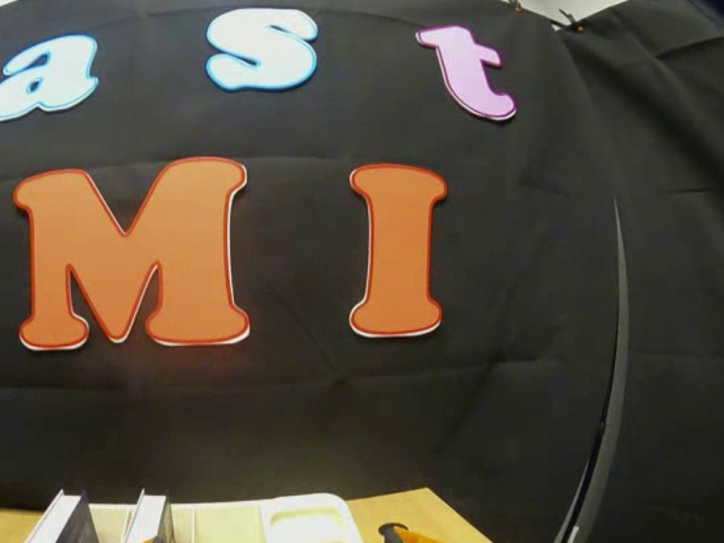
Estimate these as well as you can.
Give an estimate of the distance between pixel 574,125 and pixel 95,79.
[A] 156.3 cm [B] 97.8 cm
B
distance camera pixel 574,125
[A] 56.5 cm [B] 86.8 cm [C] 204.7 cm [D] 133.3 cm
B
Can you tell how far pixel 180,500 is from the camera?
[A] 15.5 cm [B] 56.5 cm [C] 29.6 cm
B
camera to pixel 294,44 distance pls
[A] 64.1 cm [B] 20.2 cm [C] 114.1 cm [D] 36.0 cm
A
